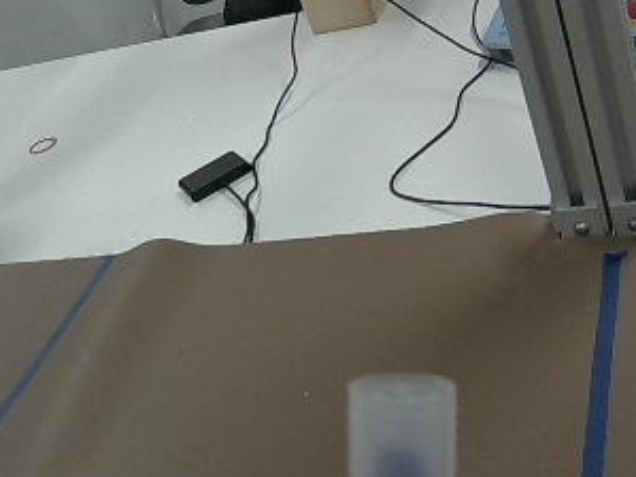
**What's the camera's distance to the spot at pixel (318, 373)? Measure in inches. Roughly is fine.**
24 inches

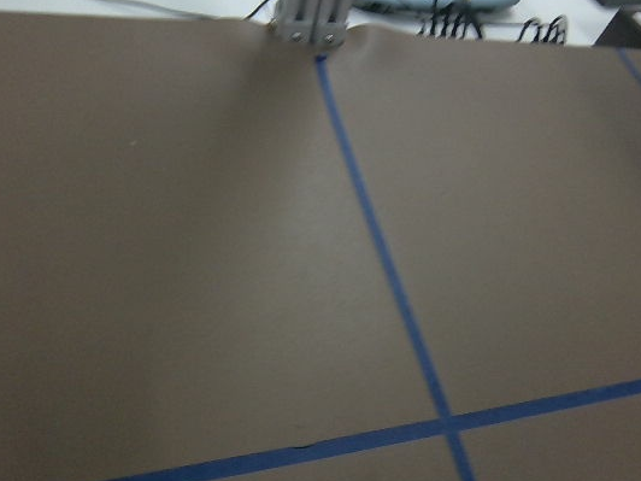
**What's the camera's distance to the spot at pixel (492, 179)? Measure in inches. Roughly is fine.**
17 inches

